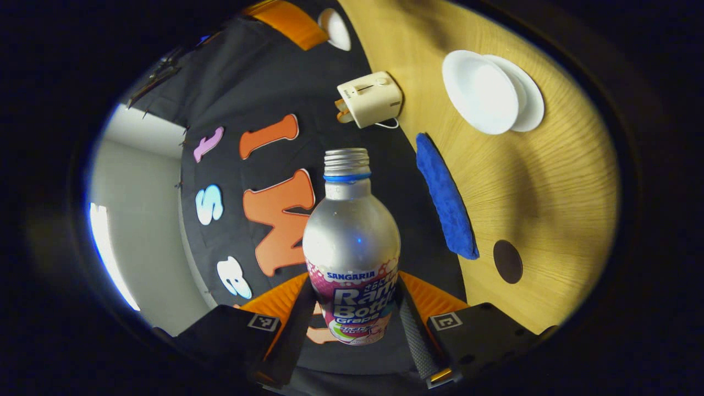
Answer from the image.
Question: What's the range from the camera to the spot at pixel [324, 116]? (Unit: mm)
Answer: roughly 588 millimetres

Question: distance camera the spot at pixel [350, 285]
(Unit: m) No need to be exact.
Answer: roughly 0.09 metres

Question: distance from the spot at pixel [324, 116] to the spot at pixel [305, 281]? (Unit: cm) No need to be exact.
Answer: roughly 64 centimetres

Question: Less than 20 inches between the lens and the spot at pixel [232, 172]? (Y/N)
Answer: N

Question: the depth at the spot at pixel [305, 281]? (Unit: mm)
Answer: roughly 118 millimetres

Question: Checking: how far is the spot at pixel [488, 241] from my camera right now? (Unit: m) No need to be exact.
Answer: roughly 0.23 metres

